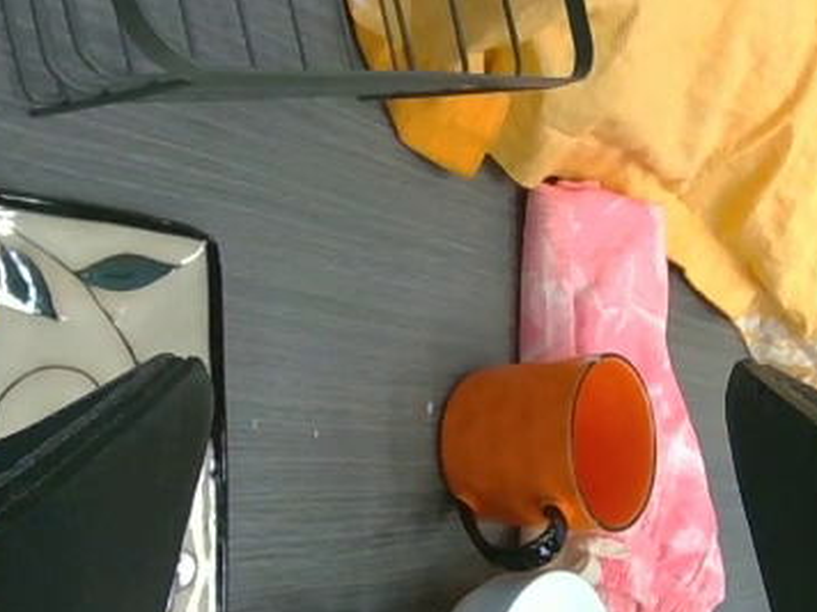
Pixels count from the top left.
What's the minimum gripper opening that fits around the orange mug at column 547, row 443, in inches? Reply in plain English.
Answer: My estimate is 4.5 inches.
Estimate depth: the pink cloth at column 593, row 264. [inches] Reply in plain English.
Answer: About 21.9 inches from the camera.
